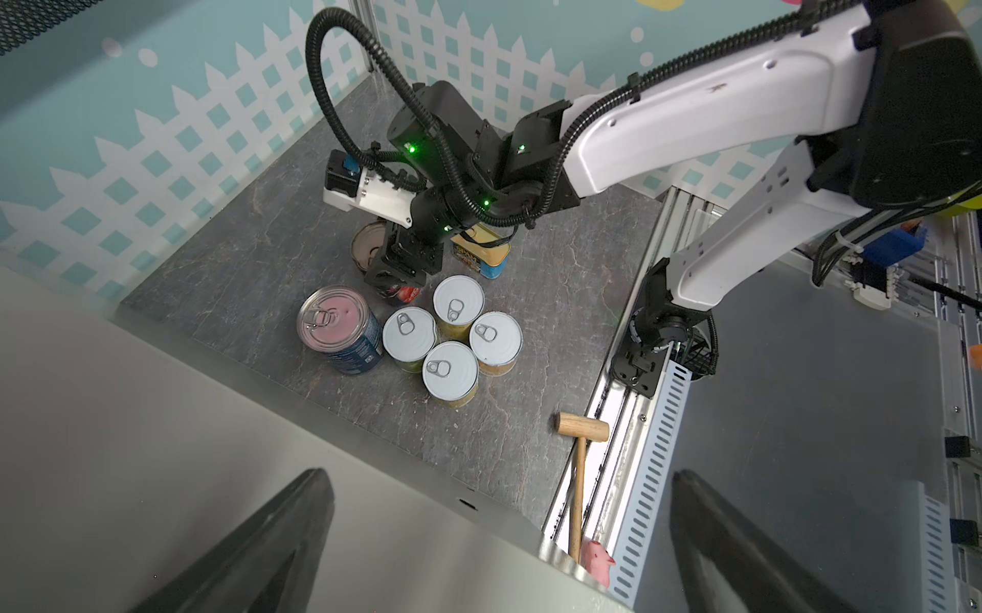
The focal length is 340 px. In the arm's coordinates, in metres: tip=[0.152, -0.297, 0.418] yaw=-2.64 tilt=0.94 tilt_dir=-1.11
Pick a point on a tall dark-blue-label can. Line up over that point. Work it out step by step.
Tall dark-blue-label can: pixel (339, 328)
Where the gripper would land: (477, 486)
Offset right in the image ≈ -0.176 m
Offset up in the image ≈ 0.164 m
Image right, in the arm's axes = (cos(yaw), sin(yaw)) = (cos(-2.64), sin(-2.64)) = (-0.877, -0.481)
Image up, in the arm's axes = (-sin(yaw), cos(yaw)) = (0.481, -0.877)
Move = offset right × image right + offset up × image up = -0.176 × (-0.877, -0.481) + 0.164 × (0.481, -0.877) = (0.233, -0.059) m
Target = tip + move = (0.152, -0.297) + (0.233, -0.059) = (0.385, -0.356) m
Length of the move = √(0.233² + (-0.059)²) = 0.240 m
Lined up before moving (within 0.02 m)? 0.240 ≥ 0.02, so no
